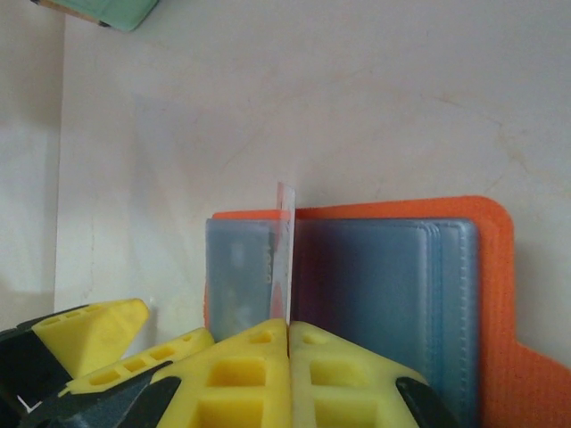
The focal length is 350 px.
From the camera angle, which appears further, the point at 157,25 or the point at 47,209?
the point at 47,209

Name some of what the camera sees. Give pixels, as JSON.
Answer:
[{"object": "credit card", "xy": [285, 241]}]

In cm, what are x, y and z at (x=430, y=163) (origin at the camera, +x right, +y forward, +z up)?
(4.3, 10.3, 1.5)

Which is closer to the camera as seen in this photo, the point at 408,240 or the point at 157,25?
the point at 408,240

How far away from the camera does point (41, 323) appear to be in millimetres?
209

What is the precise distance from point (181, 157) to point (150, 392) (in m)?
0.18

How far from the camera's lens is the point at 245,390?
0.06m

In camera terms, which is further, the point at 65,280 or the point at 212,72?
the point at 65,280

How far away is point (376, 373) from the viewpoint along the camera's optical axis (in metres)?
0.07

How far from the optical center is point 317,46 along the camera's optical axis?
13.9cm

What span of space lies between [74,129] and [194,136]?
0.34 metres

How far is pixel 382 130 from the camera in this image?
11.6 centimetres

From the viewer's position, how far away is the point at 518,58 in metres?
0.09

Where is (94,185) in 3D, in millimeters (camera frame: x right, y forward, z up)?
(-206, 378, 31)

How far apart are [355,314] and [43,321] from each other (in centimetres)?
20.0

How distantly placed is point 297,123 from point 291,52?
1.28 inches

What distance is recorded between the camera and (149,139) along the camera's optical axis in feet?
0.87

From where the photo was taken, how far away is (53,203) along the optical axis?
55.5cm
